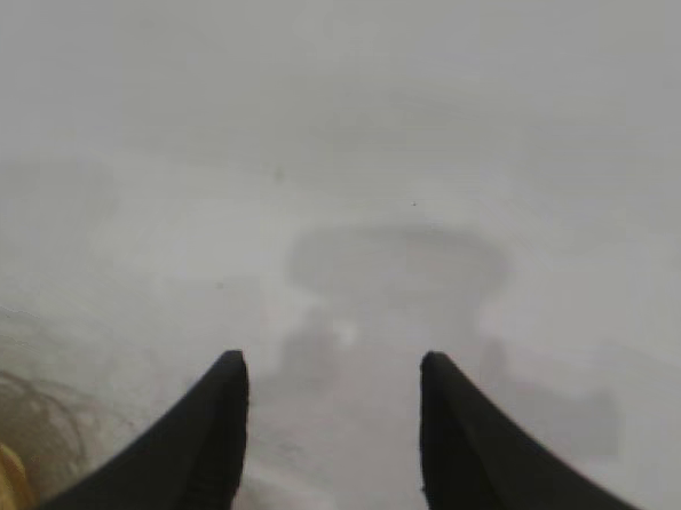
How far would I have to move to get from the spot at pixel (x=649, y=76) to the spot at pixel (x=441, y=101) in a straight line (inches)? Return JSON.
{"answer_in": 3.3}
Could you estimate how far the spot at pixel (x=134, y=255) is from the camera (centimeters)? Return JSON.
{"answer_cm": 24.9}
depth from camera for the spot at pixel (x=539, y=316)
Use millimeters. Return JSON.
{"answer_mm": 229}
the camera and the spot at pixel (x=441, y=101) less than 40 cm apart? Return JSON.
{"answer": true}
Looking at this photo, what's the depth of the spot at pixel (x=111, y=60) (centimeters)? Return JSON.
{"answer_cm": 26.1}
